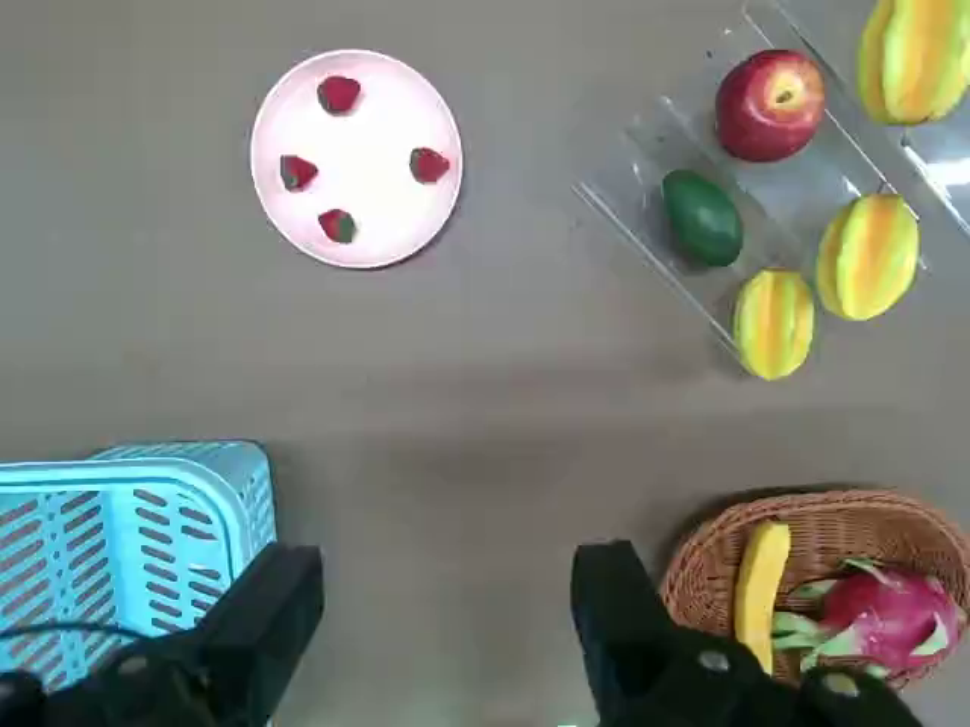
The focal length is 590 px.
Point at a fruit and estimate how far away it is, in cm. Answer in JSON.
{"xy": [705, 220], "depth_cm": 51.5}
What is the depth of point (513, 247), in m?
0.596
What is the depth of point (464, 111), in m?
0.570
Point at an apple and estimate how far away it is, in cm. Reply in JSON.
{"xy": [773, 94], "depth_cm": 42.7}
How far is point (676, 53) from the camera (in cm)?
56.9
